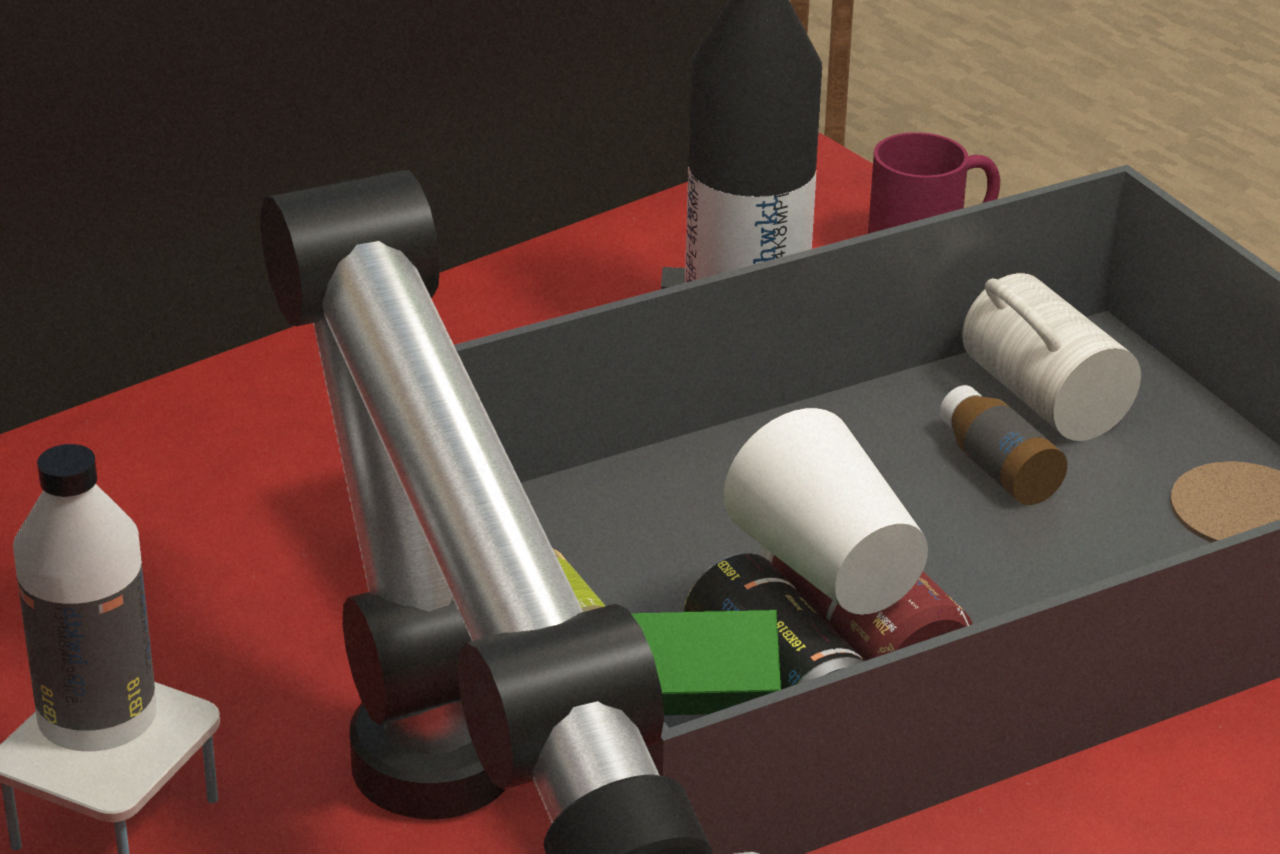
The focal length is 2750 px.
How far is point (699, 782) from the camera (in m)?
1.471
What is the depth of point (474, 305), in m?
2.026
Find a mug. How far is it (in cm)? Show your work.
Pixel: (1051, 356)
Endpoints: (976, 299), (1124, 415)
Apparent size = √((1124 − 976)² + (415 − 299)²) = 188 px
Physical size ≈ 13.1 cm
Distance = focal length × physical size ÷ apparent size = 2750 × 13.1 ÷ 188 = 191.6 cm
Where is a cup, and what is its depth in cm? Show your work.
Pixel: (825, 511)
Endpoints: (752, 436), (907, 591)
Apparent size = √((907 − 752)² + (591 − 436)²) = 219 px
Physical size ≈ 12.8 cm
Distance = focal length × physical size ÷ apparent size = 2750 × 12.8 ÷ 219 = 160.7 cm
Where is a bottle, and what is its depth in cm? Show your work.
Pixel: (1004, 445)
Endpoints: (980, 466), (1022, 418)
Apparent size = √((1022 − 980)² + (466 − 418)²) = 64 px
Physical size ≈ 4.2 cm
Distance = focal length × physical size ÷ apparent size = 2750 × 4.2 ÷ 64 = 180.5 cm
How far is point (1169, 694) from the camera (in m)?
1.636
